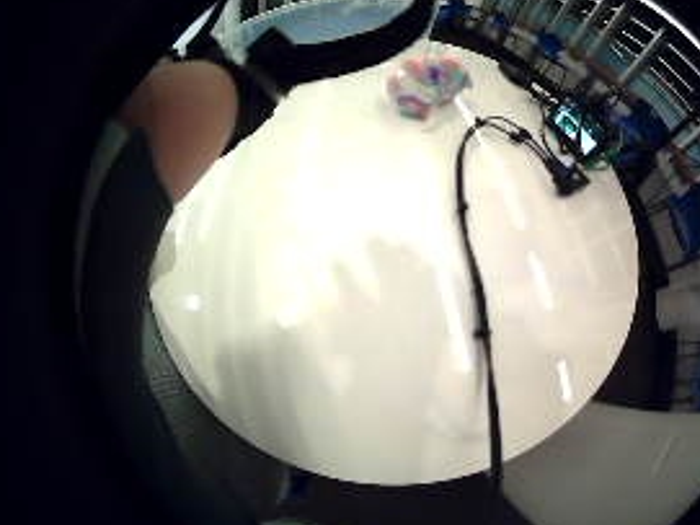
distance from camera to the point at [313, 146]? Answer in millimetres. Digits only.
222
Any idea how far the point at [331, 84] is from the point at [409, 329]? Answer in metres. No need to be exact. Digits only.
0.40
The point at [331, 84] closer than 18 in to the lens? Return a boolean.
true
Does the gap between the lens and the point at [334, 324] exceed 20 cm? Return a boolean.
false
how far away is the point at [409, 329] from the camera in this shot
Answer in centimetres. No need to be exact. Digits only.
14
